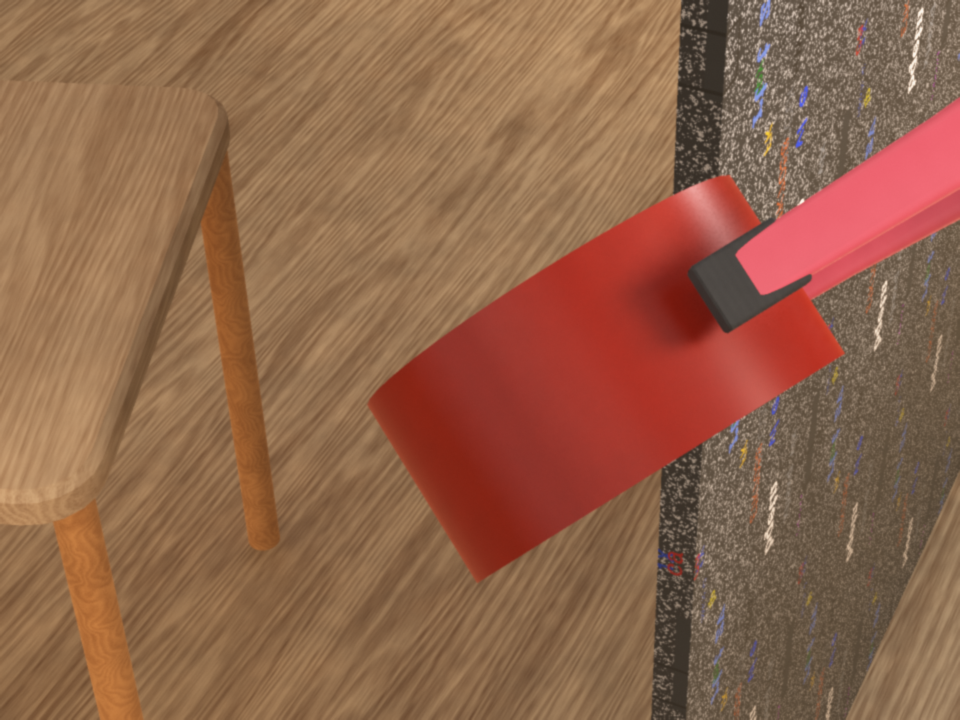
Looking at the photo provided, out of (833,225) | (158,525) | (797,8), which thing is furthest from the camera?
(158,525)

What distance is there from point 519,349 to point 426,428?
31mm

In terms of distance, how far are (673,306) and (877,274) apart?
0.831 metres

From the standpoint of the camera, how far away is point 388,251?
82.79 inches

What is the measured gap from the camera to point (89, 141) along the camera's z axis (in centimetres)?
146.4

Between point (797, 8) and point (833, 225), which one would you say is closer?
point (833, 225)

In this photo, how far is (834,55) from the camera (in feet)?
3.207

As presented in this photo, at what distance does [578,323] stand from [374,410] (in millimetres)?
63

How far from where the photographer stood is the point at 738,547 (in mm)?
1090

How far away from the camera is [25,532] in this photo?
1811mm

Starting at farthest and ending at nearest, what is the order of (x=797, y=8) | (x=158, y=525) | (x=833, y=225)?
(x=158, y=525)
(x=797, y=8)
(x=833, y=225)

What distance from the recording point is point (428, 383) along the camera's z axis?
1.423 feet

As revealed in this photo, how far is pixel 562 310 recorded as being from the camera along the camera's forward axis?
16.54 inches

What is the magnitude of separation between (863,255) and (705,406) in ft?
0.412

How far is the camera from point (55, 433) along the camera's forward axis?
1230 mm

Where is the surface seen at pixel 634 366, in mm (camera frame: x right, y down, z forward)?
(32, 1, 419)

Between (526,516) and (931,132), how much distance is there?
0.380ft

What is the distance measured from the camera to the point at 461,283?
206.0cm

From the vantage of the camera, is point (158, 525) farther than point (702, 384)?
Yes

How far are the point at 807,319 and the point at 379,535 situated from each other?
1.371 metres

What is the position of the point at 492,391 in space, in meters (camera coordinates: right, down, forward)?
(0.003, 0.007, 0.425)

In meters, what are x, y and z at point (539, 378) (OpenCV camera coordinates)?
(0.012, 0.004, 0.421)

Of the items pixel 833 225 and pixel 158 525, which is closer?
pixel 833 225
